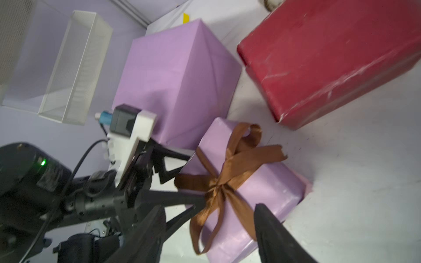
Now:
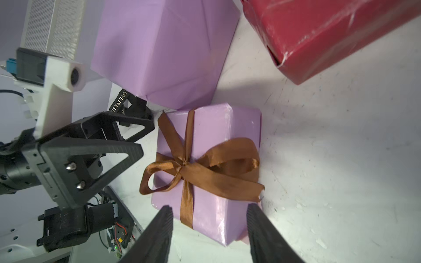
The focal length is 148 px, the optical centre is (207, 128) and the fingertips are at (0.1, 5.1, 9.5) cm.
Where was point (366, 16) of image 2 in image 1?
[340, 92]
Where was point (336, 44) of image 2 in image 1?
[320, 107]
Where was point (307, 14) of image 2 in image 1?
[296, 87]
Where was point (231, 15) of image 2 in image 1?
[235, 70]
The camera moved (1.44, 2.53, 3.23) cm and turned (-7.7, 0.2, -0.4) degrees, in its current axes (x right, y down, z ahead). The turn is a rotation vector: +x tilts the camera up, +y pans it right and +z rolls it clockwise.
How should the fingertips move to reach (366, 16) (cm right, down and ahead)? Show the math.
Same point in image 1: (340, 92)
Lens distortion: small
With the camera's turn undone = (340, 92) rotated by (7.7, -0.2, 0.4) degrees = (345, 71)
Shift in y = 71 - 16 = 55 px
Pixels from centre = 71 - 128 = -57 px
Depth = (focal length · move down - pixels from centre · move ahead) / shift = (148 · 2.53 - (-57) · 3.23) / 55 = (374.44 - (-184.11)) / 55 = 558.55 / 55 = 10.2 cm
Right of the camera ≈ 11.0 cm
Down from the camera ≈ -7.3 cm
From the fingertips = (right, down, depth) - fingertips = (11.0, -7.3, 10.2) - (0.1, 5.1, 9.5) = (10.9, -12.4, 0.7) cm
Between the fingers? no
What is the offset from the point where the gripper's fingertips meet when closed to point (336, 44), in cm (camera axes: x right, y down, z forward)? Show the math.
Same point in image 1: (320, 107)
Lens distortion: small
With the camera's turn undone = (320, 107) rotated by (7.7, -0.2, 0.4) degrees = (323, 87)
Shift in y = 87 - 44 = 43 px
Pixels from centre = 87 - 128 = -41 px
Depth = (focal length · move down - pixels from centre · move ahead) / shift = (148 · 2.53 - (-41) · 3.23) / 43 = (374.44 - (-132.43)) / 43 = 506.87 / 43 = 11.8 cm
Right of the camera ≈ 10.3 cm
Down from the camera ≈ -6.3 cm
From the fingertips = (right, down, depth) - fingertips = (10.3, -6.3, 11.8) - (0.1, 5.1, 9.5) = (10.2, -11.4, 2.3) cm
Between the fingers? no
